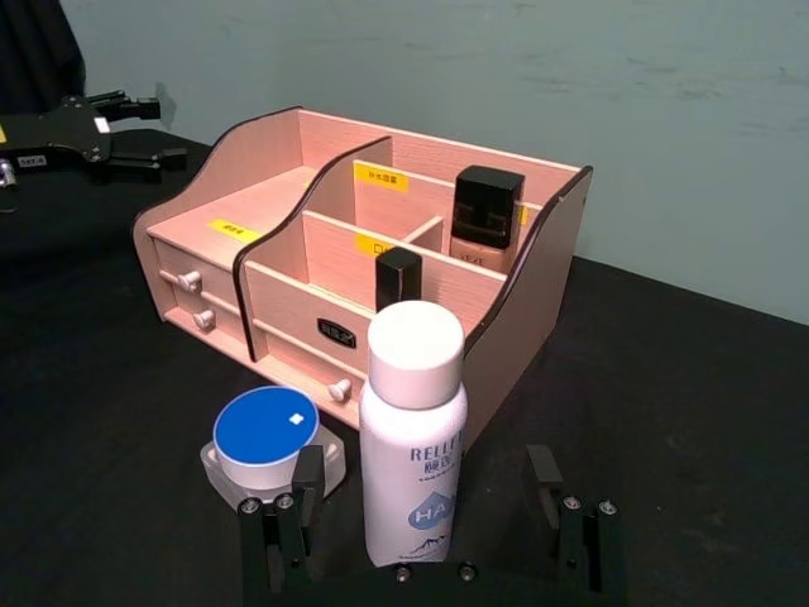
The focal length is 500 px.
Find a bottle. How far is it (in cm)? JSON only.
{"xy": [413, 395], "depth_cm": 17.6}
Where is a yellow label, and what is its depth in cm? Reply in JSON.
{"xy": [392, 180], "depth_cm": 36.9}
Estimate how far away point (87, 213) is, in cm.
58.7
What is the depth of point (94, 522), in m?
0.268
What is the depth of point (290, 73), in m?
0.641
